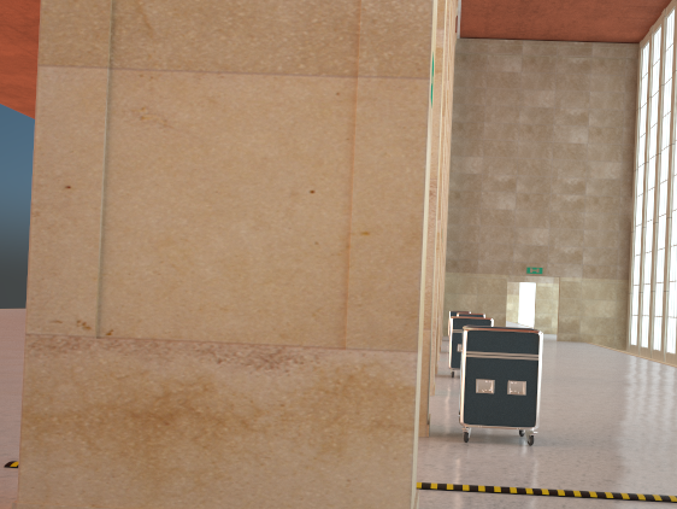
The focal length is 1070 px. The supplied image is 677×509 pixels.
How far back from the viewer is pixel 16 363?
83.0 ft

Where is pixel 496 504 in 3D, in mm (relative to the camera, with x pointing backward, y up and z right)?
(-9693, -2305, 1460)

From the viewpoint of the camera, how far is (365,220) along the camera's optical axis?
8.09 metres

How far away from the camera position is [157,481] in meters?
8.16

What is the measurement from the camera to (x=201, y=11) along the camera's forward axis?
833 cm

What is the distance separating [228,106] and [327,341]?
76.9 inches

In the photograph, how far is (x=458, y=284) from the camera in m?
61.6

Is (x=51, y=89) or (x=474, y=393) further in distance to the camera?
(x=474, y=393)

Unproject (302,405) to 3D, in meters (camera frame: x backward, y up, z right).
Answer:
(-8.07, -1.15, -0.27)

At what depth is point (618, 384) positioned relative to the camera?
2664cm

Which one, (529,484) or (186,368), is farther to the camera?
(529,484)

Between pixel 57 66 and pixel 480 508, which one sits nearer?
pixel 57 66

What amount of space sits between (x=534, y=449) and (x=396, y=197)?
6630 millimetres

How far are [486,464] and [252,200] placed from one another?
5.37 meters

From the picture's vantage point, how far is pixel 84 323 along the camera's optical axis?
8275 millimetres

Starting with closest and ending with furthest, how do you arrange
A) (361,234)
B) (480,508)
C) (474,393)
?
(361,234) < (480,508) < (474,393)

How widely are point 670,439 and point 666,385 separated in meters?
12.2

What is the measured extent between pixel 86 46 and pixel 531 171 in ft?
180

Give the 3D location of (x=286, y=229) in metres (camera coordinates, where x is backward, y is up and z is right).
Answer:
(-8.18, 0.19, -0.40)

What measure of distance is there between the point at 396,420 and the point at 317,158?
6.81ft

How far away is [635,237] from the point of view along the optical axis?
2354 inches

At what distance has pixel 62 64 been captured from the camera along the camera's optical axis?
27.5 feet

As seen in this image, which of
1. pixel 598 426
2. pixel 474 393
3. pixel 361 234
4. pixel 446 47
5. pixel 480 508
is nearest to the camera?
pixel 361 234
